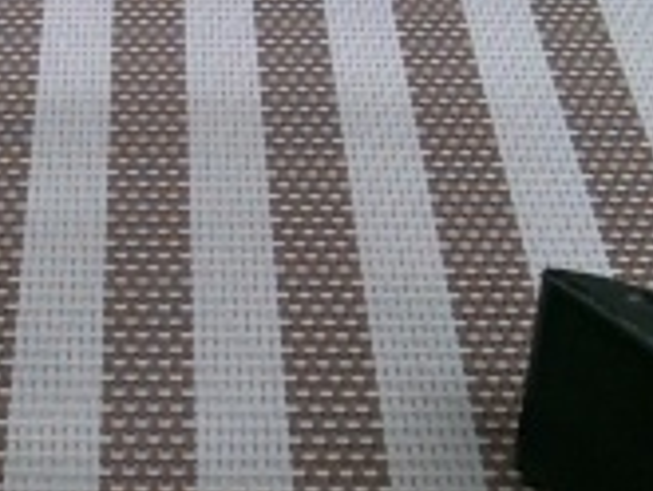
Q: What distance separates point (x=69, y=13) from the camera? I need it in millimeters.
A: 133 mm
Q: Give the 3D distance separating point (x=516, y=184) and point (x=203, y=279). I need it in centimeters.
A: 4.7 cm
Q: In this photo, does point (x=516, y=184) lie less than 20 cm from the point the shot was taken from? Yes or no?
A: yes
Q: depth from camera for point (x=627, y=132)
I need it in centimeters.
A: 13.9 cm
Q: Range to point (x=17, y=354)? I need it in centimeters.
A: 10.2 cm
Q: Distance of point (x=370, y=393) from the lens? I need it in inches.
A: 4.3 in
